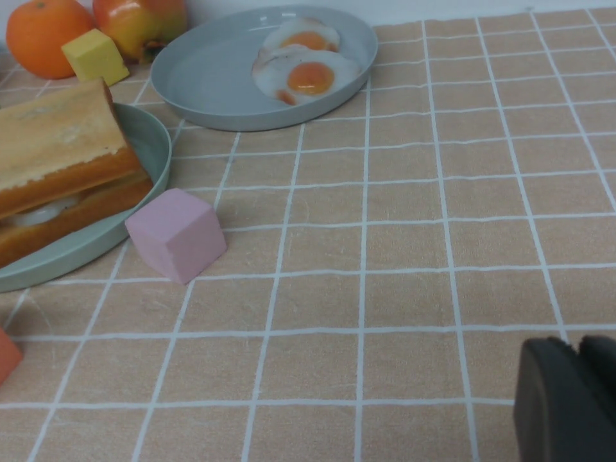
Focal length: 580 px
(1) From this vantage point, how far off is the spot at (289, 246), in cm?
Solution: ~34.1cm.
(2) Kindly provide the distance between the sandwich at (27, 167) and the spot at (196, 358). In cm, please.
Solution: ~16.0cm.
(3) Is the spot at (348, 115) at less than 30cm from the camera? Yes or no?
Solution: No.
